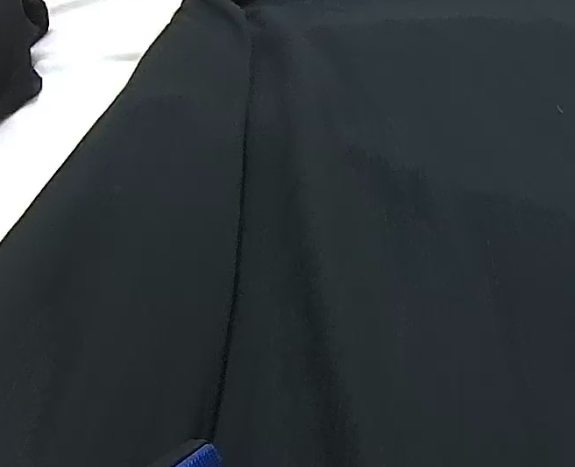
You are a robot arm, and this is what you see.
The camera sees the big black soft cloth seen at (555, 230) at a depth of 197 millimetres.
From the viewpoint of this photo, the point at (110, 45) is 463 millimetres away.
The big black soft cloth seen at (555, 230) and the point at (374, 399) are 86 millimetres apart.
